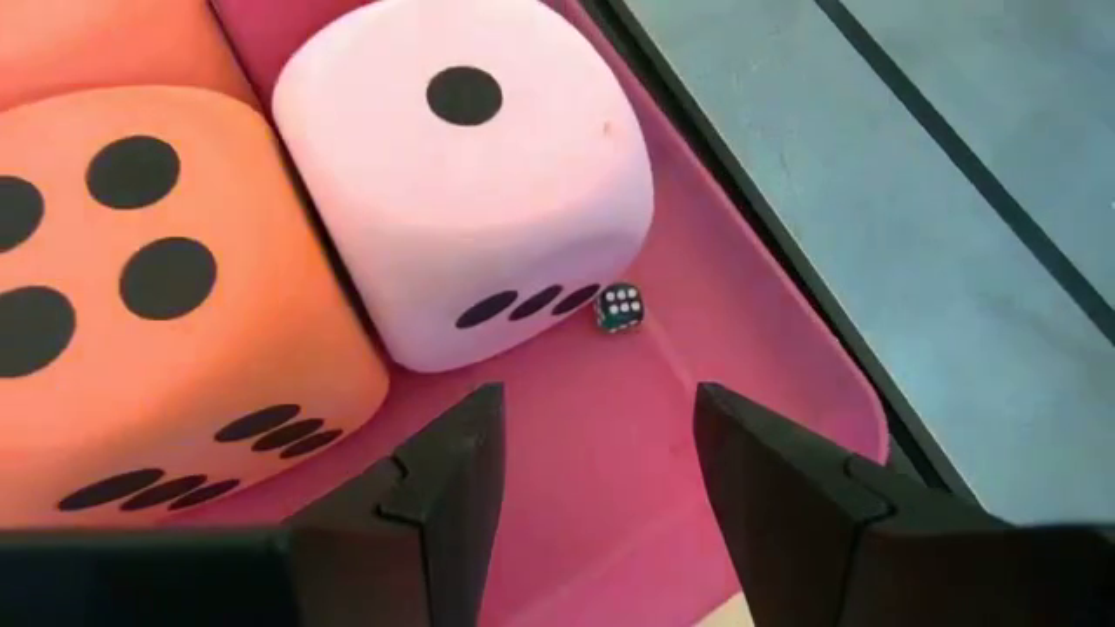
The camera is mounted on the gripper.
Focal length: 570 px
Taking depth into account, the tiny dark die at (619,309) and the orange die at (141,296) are 0.14 m apart.
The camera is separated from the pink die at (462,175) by 0.13 m.
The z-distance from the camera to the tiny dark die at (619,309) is 0.20 m.
